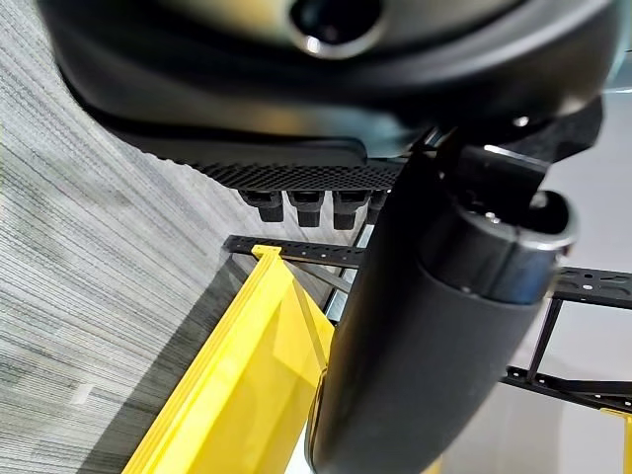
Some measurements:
Which is farther from the spot the photo was taken from, the surface at <84, 209> or the surface at <196, 246>?
[A] the surface at <84, 209> [B] the surface at <196, 246>
[B]
Find the depth of the surface at <180, 141>.
[A] 3 cm [B] 6 cm
[B]
How far apart, point to point, are the surface at <118, 222> and the surface at <293, 190>?
[A] 214 cm [B] 98 cm [C] 144 cm [D] 66 cm
[D]
What distance is the surface at <293, 190> from the camera at?
[A] 10 cm [B] 21 cm
[A]
